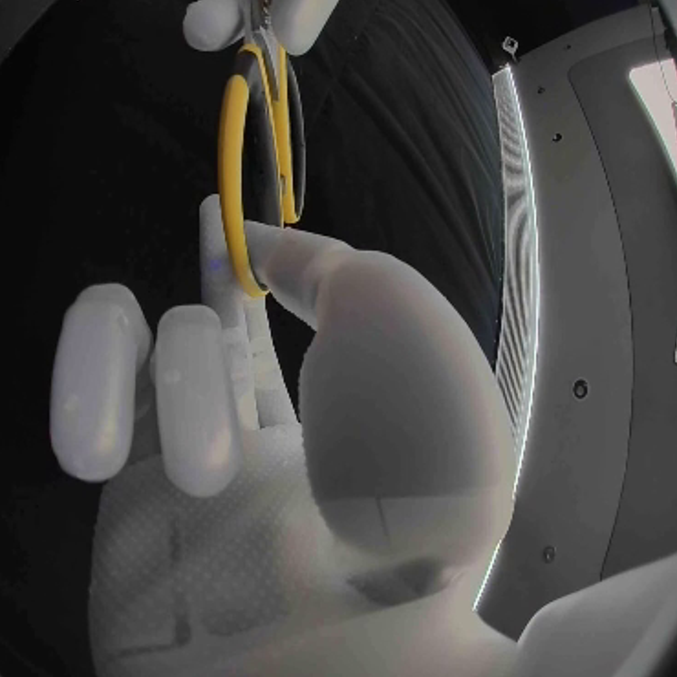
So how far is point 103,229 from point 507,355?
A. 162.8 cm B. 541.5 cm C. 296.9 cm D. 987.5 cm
A.
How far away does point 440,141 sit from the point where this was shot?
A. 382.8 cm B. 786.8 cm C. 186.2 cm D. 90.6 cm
D.
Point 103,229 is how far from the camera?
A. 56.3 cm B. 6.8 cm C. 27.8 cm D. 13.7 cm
C.
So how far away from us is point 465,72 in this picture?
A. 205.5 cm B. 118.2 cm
B.
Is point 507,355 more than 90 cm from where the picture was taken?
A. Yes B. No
A.
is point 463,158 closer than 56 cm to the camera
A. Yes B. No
B.
